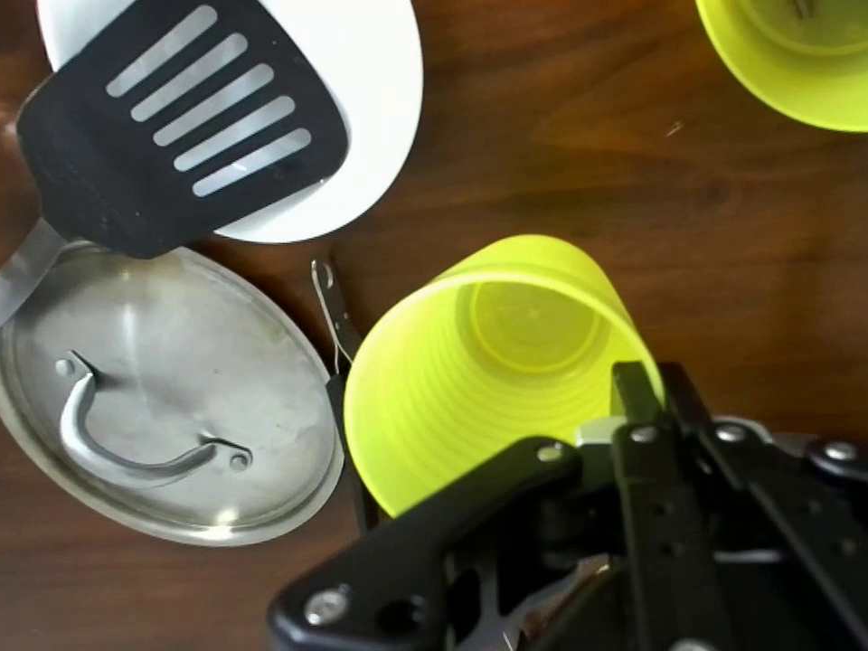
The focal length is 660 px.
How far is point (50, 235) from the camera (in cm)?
26.4
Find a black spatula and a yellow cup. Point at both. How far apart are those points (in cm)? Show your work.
Black spatula: pixel (183, 125), depth ≈ 24.5 cm
Yellow cup: pixel (487, 355), depth ≈ 23.3 cm
Gap across the image ≈ 14.1 cm
Depth gap = 24.5 − 23.3 = 1.2 cm
Total distance = √(gap across the image² + depth gap²) = √(14.1² + 1.2²) = 14.2 cm
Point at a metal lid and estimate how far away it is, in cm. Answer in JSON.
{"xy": [158, 376], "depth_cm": 33.1}
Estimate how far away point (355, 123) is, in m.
0.26
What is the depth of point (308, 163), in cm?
26.2
